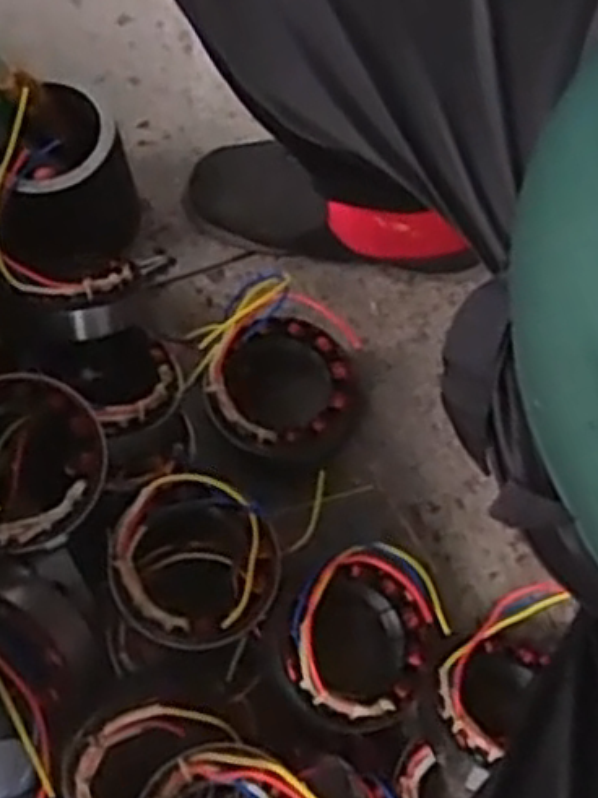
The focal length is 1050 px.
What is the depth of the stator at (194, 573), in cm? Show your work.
Opposite edges: (194, 471), (194, 652)
Physical span ≈ 12.7 cm
Span in pixels = 652 - 471 = 181 px
Distance = focal length × physical span / span in pixels = 1050 × 12.7 / 181 = 73.7 cm
